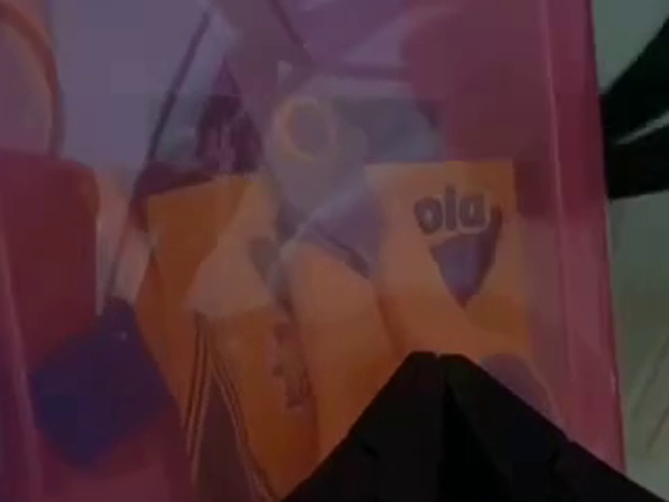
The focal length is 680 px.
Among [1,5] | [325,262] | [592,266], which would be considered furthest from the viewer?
[592,266]

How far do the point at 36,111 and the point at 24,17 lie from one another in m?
0.017

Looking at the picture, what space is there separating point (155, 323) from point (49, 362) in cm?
2.1

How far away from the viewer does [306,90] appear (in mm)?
156

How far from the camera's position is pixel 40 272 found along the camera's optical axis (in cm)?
13.5

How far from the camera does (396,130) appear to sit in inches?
6.50

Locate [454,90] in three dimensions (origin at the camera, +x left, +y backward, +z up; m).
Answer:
(-0.030, -0.170, 0.040)

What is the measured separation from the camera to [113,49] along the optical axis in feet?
0.458

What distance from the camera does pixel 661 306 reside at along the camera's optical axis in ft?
0.641

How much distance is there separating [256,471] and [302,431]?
1.3 centimetres

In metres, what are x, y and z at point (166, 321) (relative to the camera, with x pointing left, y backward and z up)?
(0.035, -0.144, -0.015)

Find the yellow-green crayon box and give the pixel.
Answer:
[442,258]

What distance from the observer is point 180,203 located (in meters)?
0.145

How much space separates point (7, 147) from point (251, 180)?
47mm

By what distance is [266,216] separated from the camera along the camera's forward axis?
0.498 feet

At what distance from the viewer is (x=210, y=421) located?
0.146 metres

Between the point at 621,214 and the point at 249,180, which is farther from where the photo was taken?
the point at 621,214
